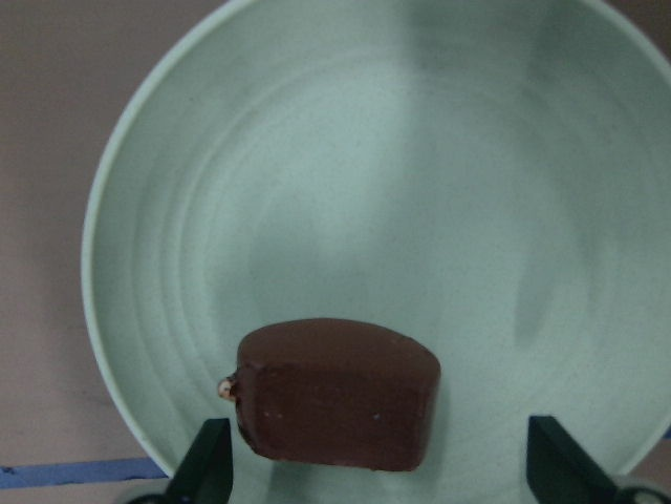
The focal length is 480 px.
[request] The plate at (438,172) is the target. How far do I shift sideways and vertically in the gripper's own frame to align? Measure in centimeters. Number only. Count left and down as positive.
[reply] (-2.1, -8.4)
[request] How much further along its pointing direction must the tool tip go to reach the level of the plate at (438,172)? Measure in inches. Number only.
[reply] 0.5
